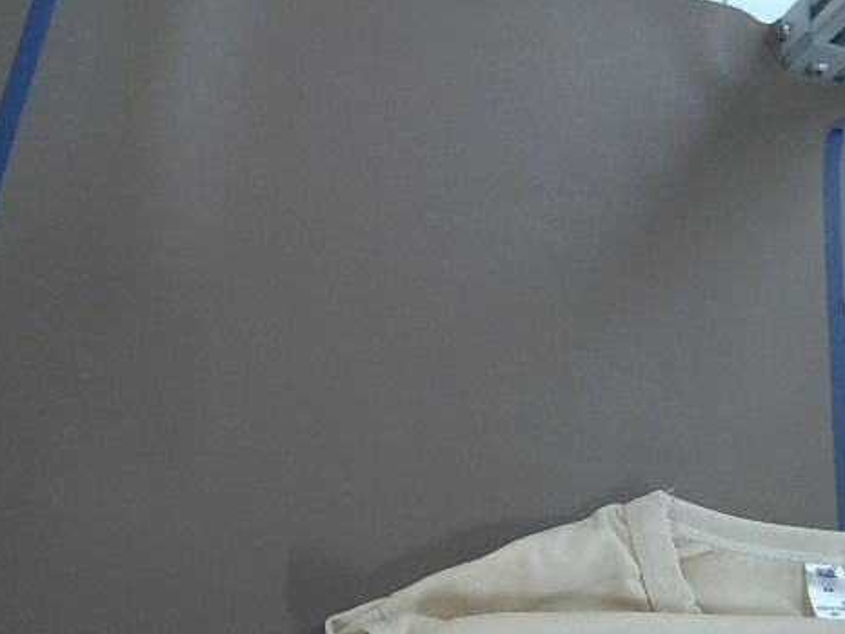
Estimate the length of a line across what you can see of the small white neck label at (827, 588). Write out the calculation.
Real size ≈ 2.4 cm
Endpoints: (823, 564), (834, 619)
Size in pixels = √((834 - 823)² + (619 - 564)²) = 56 px
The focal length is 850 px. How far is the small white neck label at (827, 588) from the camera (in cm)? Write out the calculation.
Depth = focal length · real size / size in pixels = 850 · 2.4 / 56 = 36.4 cm
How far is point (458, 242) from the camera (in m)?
0.385
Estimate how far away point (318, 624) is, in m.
0.326
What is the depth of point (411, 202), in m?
0.386
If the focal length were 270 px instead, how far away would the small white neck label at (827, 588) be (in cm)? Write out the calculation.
Depth = focal length · real size / size in pixels = 270 · 2.4 / 56 = 11.6 cm
